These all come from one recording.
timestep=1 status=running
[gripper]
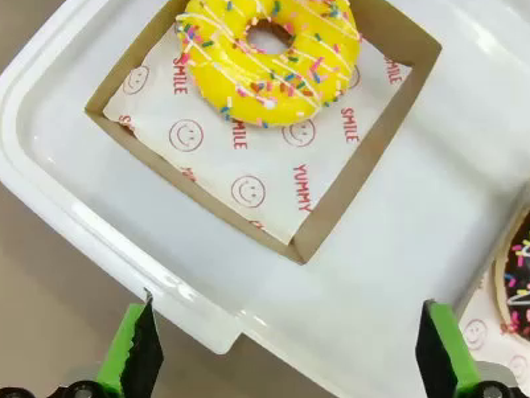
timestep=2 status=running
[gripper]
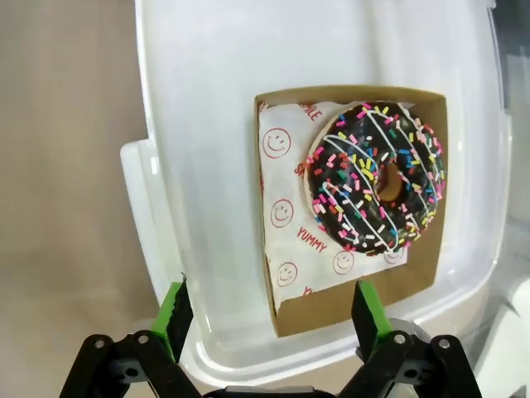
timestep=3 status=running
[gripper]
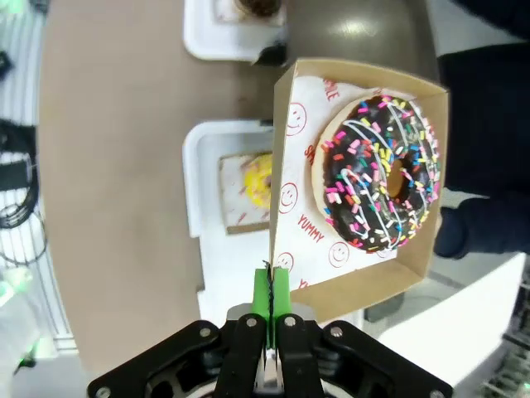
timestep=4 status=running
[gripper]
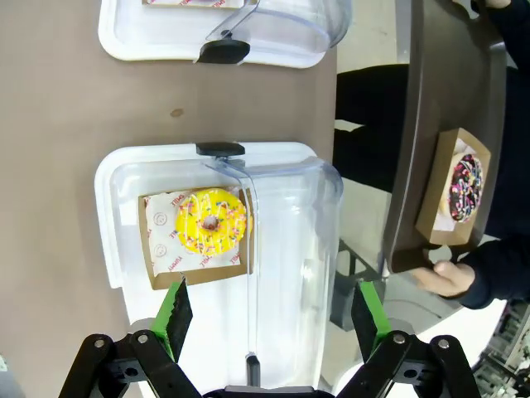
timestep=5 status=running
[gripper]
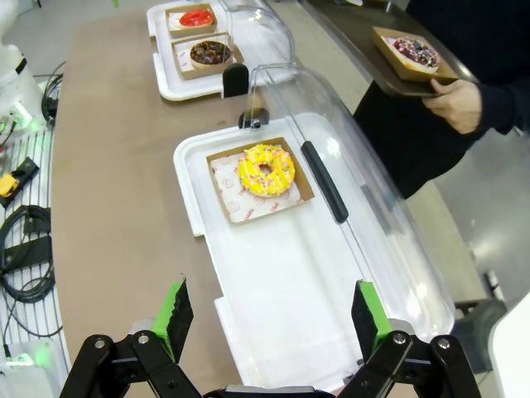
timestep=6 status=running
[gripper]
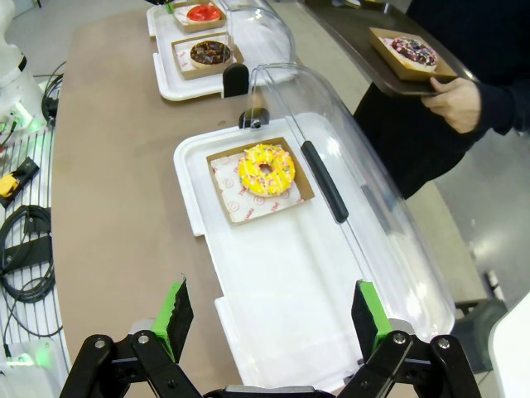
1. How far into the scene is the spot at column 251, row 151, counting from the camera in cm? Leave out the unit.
49.7
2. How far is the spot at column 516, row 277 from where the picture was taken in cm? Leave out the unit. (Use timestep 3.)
114.7
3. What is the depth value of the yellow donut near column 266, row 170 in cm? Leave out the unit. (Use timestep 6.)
49.2
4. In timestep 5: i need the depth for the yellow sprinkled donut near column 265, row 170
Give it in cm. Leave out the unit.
49.1
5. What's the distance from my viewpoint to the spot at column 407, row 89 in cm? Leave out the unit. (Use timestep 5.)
39.4
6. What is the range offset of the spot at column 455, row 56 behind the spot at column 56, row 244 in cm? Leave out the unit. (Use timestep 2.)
3.1
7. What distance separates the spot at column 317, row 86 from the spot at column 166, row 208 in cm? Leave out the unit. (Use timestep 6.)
30.3
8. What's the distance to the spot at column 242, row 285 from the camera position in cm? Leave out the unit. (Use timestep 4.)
45.7
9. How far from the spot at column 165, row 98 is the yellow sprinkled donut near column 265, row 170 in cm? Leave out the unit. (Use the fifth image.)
28.3
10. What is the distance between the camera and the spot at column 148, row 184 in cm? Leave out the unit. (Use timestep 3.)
46.5
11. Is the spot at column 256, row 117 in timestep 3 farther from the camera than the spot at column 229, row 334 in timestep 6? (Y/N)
Y
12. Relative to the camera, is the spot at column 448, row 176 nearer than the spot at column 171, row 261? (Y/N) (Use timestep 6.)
N
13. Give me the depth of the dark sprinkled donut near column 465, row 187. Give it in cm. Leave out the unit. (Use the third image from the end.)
31.8
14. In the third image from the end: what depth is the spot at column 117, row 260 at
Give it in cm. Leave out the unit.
34.9
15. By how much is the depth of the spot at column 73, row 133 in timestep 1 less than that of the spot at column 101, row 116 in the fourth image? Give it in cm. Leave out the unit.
8.7
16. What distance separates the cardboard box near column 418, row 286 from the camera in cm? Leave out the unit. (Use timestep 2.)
20.8
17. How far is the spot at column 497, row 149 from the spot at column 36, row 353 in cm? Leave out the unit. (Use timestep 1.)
29.4
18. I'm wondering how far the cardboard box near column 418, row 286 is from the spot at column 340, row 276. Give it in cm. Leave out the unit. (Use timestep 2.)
6.4
